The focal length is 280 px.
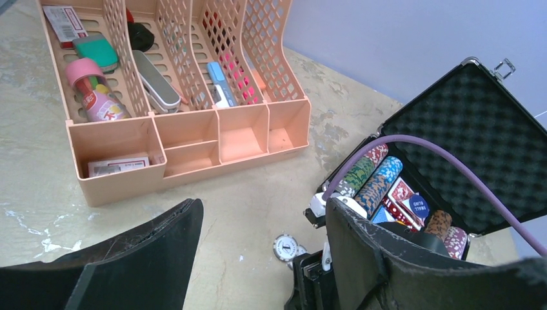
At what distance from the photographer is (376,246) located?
8.2 centimetres

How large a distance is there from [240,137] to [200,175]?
9.0 cm

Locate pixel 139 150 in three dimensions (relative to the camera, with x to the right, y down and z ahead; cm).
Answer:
(-18.5, -0.9, 37.1)

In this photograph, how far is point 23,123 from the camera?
1.117 feet

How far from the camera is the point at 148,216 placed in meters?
0.355

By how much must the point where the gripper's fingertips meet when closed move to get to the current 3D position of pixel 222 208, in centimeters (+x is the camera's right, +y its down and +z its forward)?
(-7.2, 4.9, 25.4)

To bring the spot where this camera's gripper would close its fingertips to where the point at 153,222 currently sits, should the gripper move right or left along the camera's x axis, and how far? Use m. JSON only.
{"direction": "left", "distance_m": 0.039}

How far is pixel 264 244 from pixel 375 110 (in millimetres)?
448

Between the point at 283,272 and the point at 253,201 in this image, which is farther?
the point at 253,201

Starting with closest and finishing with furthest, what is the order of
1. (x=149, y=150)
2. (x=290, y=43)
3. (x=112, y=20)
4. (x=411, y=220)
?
(x=149, y=150)
(x=112, y=20)
(x=411, y=220)
(x=290, y=43)

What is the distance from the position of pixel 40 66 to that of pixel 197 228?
0.407 meters

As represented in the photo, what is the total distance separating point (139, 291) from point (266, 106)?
13.63 inches

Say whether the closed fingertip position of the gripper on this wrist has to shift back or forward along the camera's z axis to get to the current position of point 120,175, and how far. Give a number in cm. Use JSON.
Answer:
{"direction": "forward", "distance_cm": 13.5}

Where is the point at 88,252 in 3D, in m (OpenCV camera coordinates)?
(-0.053, 0.027, 0.077)

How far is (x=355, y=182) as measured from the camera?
0.476 m

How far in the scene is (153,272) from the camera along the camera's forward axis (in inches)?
3.56

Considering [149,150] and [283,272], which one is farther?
[283,272]

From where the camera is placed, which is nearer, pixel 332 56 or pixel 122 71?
pixel 122 71

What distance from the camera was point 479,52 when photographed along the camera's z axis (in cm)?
61.3

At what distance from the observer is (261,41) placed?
518 millimetres

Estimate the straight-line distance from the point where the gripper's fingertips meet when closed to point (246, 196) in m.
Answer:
0.284

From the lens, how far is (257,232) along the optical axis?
16.11 inches

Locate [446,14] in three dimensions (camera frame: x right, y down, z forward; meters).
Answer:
(0.339, -0.286, 0.549)

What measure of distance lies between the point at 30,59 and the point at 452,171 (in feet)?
2.359

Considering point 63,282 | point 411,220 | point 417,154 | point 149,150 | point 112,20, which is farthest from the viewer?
point 417,154

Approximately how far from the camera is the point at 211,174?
398 millimetres

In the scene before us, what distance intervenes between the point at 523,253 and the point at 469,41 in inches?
20.83
